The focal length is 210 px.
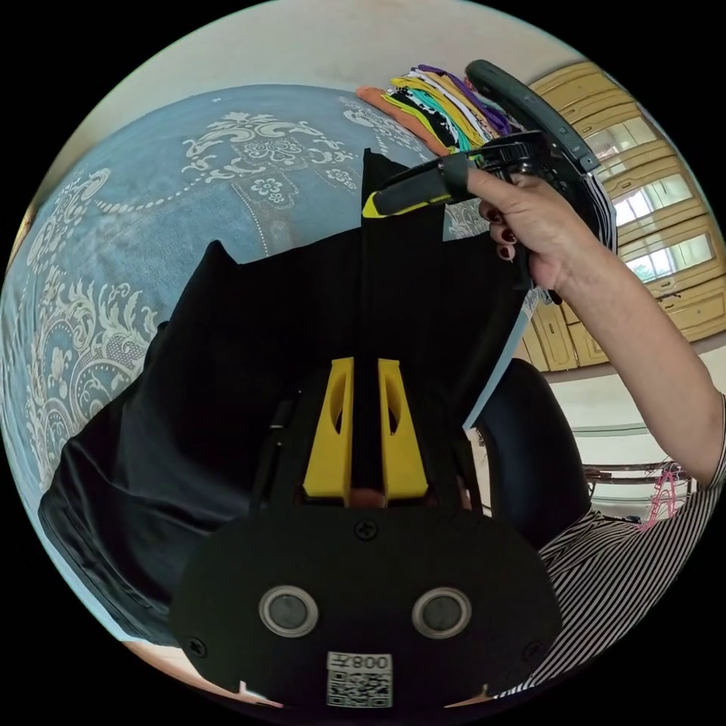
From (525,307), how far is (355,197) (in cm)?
40.0

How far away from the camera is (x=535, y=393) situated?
11.64 inches

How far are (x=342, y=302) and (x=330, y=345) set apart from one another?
0.045 metres

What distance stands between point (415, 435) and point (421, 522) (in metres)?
0.036

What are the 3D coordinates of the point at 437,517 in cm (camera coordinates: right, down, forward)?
(1.9, 4.1, 4.9)

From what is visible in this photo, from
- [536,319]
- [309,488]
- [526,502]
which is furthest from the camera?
[536,319]

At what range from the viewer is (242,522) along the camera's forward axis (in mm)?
46

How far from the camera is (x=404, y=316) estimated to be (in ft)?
0.731

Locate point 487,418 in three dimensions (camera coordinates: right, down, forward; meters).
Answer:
(0.215, 0.086, 0.340)

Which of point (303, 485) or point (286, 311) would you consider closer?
point (303, 485)

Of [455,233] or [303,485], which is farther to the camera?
[455,233]

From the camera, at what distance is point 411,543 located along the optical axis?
4.3 centimetres

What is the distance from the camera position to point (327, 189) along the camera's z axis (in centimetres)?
21.8

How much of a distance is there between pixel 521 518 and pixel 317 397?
41.0 cm

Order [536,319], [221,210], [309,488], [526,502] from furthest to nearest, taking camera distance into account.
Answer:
[536,319] > [526,502] > [221,210] > [309,488]

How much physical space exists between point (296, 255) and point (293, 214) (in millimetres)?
62

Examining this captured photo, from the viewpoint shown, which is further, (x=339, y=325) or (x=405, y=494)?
(x=339, y=325)

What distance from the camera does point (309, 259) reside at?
194mm

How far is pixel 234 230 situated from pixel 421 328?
0.230 metres

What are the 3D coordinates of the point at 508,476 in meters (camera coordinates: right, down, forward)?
(0.251, 0.187, 0.300)

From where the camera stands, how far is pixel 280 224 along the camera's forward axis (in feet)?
0.610

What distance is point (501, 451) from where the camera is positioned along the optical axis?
0.321m

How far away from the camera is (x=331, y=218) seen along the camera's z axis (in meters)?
0.213
